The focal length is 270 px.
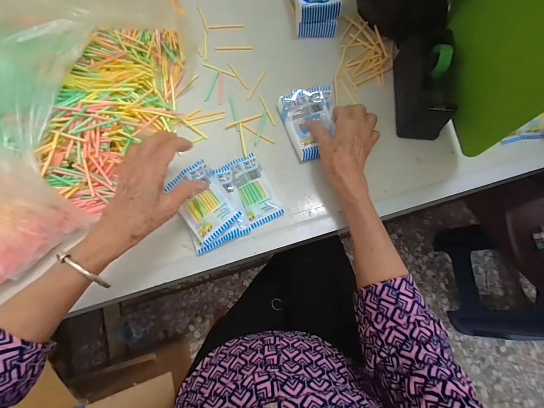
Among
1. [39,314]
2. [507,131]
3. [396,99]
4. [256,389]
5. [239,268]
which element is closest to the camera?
[39,314]

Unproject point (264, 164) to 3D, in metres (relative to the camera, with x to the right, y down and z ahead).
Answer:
(-0.012, -0.060, 0.403)

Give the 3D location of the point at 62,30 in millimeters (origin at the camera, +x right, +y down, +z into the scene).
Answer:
(-291, -241, 371)

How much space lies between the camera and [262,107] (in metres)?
0.435

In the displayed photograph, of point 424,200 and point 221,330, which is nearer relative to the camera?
point 424,200

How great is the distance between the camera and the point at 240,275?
3.184 ft

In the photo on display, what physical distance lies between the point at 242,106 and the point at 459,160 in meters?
0.348

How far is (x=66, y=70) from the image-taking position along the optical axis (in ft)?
1.257

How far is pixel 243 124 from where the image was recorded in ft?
1.390

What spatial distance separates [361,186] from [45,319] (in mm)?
358

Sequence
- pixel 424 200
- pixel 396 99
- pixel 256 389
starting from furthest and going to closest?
pixel 396 99 > pixel 424 200 > pixel 256 389

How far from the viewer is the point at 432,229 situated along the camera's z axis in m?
1.025

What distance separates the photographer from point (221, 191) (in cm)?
36.7

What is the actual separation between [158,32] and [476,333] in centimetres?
123.0

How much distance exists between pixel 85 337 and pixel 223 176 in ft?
2.944

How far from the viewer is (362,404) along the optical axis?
10.31 inches

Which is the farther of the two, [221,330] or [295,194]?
[221,330]

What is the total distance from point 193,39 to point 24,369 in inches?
19.51

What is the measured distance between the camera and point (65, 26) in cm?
37.3

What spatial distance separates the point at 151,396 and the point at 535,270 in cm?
79.2

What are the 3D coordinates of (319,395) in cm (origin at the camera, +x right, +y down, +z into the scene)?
(4.8, 19.5, 27.3)

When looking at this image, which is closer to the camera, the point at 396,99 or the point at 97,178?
the point at 97,178

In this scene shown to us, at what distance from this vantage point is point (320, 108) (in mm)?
428
